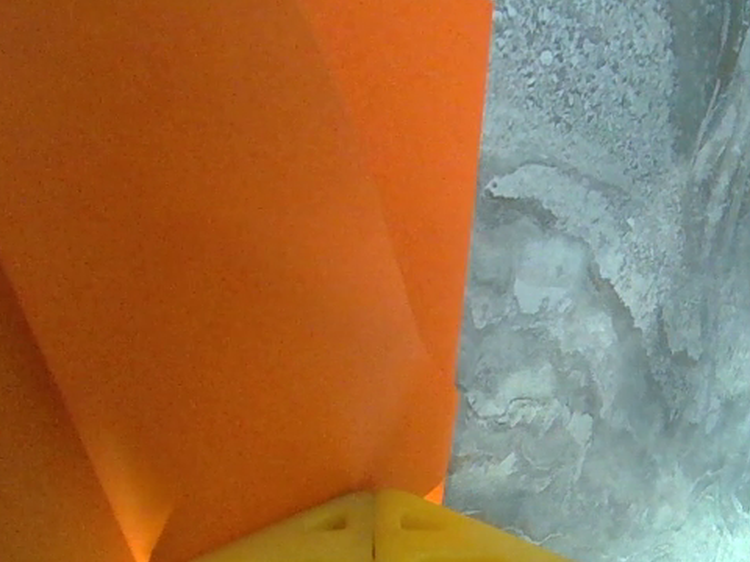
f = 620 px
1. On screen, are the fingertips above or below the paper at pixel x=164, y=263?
below
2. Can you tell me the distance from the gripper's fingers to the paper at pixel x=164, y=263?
2.1 in
